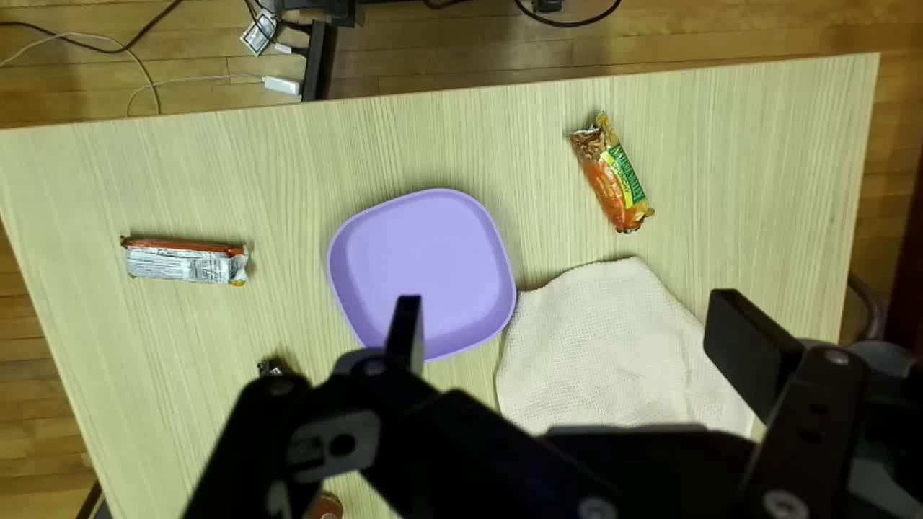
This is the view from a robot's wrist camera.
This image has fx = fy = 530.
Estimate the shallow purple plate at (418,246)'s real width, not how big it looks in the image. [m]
0.185
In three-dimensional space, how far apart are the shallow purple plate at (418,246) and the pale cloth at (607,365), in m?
0.266
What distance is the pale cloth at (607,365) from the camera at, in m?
0.624
